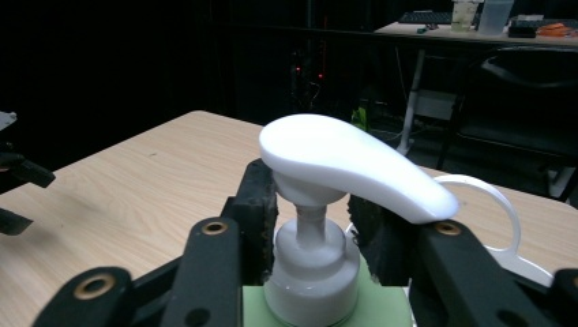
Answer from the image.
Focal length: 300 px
Prompt: Point <307, 290> is how far from the camera in m?
Response: The range from the camera to point <307, 290> is 0.095m.

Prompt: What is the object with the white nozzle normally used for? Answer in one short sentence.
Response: It is normally used to dispense a liquid such as soap or lotion when pressed.

Prompt: The spot at pixel <311, 273> or point <510, 142>, which one's closer?
Response: Between the spot at pixel <311, 273> and point <510, 142>, the nearer to the camera turns out to be the spot at pixel <311, 273>.

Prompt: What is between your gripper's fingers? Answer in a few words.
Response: The neck of a white pump top.

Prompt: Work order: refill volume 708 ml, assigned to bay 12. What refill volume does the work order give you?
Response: The work order gives a refill volume of 708 ml.

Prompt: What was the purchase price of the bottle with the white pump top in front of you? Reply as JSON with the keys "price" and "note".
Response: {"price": null, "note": "The price can't be told from the photo."}

